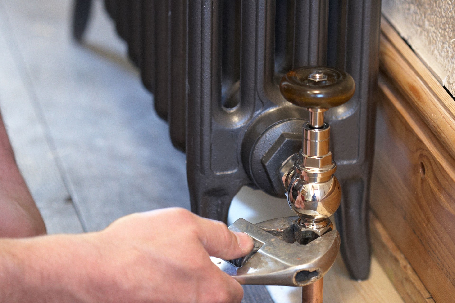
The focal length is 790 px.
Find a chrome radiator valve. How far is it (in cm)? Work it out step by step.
Pixel: (315, 151)
Edge pixels: (308, 242), (317, 66)
Size in pixels = sqrt((317 - 308)^2 + (242 - 66)^2) = 176 px
True size: about 12.3 cm
Distance from the camera = focal length * true size / size in pixels = 790 * 12.3 / 176 = 55.2 cm
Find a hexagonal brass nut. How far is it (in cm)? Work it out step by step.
Pixel: (309, 233)
Edge pixels: (294, 235), (333, 228)
Size in pixels = sqrt((333 - 294)^2 + (235 - 228)^2) = 40 px
True size: about 2.9 cm
Distance from the camera = focal length * true size / size in pixels = 790 * 2.9 / 40 = 57.3 cm
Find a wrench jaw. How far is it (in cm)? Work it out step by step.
Pixel: (281, 255)
Edge pixels: (210, 257), (337, 253)
Size in pixels = sqrt((337 - 210)^2 + (257 - 253)^2) = 127 px
True size: about 8.6 cm
Distance from the camera = focal length * true size / size in pixels = 790 * 8.6 / 127 = 53.5 cm
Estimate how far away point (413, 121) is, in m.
0.64
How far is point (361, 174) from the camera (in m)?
0.65
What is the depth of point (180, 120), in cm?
71.3
